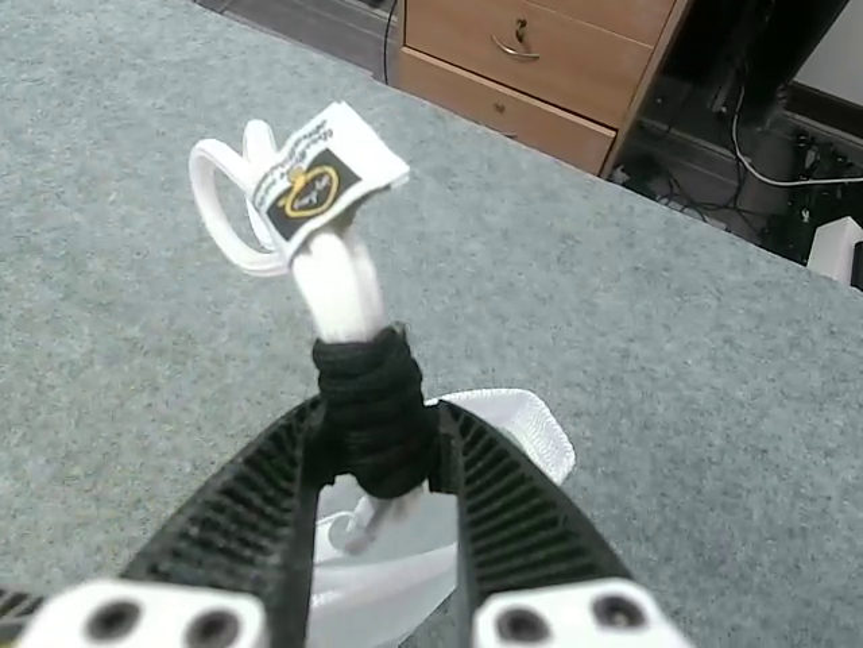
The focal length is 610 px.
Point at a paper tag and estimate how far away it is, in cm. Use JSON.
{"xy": [333, 162], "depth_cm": 11.6}
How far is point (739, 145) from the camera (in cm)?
136.0
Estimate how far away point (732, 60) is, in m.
1.33
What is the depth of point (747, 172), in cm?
132.2
